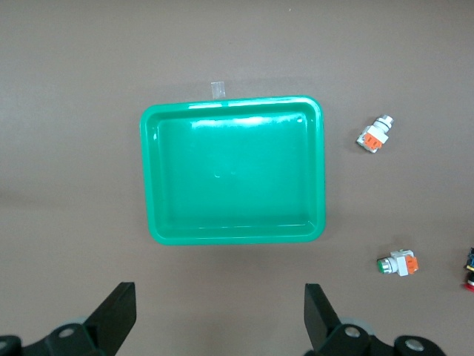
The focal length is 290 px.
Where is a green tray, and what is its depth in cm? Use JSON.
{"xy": [234, 167], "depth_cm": 54.9}
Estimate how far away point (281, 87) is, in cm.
52.7
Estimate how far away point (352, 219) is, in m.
0.545
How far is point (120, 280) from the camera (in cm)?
59.4
